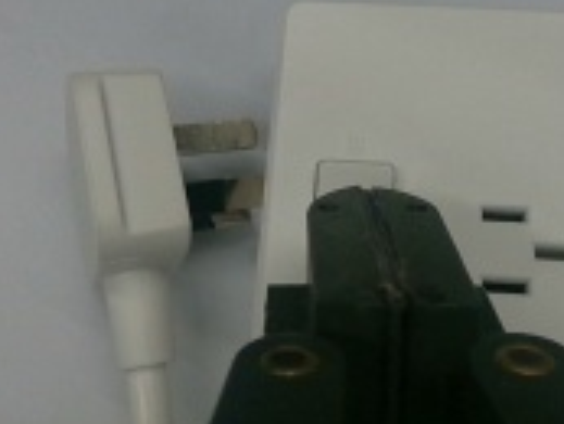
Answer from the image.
### Which is more close to camera, the power strip at pixel (529,141) or point (275,353)?
point (275,353)

### Which is more close to camera, point (14,145) or point (327,246)?
point (327,246)

### Which is more close to camera, point (330,89) or point (399,386)?
point (399,386)

